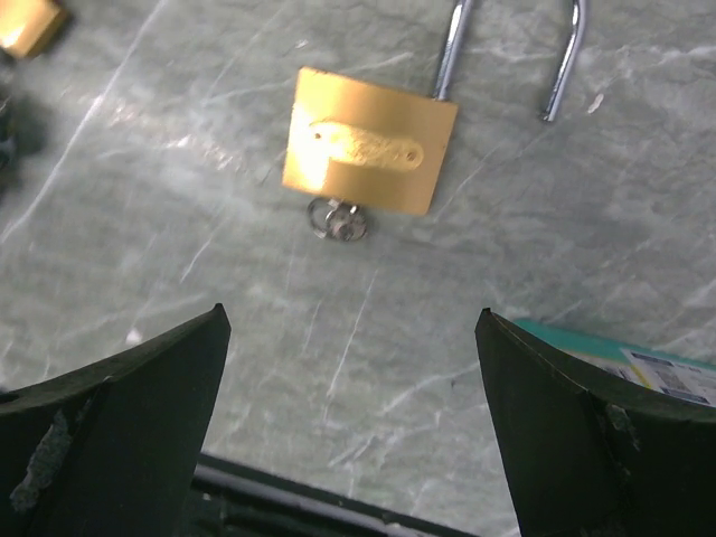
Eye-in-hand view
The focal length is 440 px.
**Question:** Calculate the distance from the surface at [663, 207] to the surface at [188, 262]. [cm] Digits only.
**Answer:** 23.7

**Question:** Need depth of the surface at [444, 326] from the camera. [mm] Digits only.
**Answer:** 240

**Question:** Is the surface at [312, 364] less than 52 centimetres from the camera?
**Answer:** yes

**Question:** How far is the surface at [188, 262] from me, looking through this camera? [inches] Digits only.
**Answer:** 9.0

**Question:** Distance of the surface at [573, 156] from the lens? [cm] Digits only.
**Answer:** 19.9

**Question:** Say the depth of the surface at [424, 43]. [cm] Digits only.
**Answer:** 18.1

